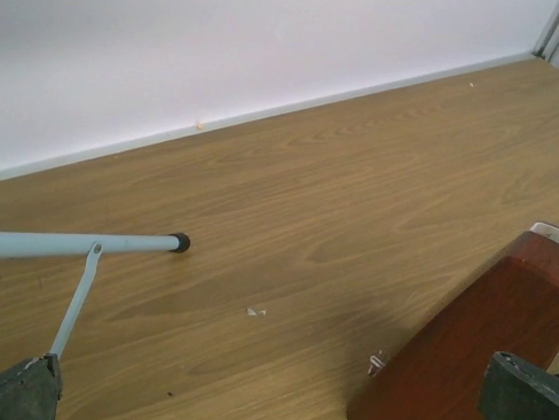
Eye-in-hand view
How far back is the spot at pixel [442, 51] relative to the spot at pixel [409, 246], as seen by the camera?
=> 24.0 centimetres
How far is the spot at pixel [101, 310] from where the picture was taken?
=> 38.8 centimetres
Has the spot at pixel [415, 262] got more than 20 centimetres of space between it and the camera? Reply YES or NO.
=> YES
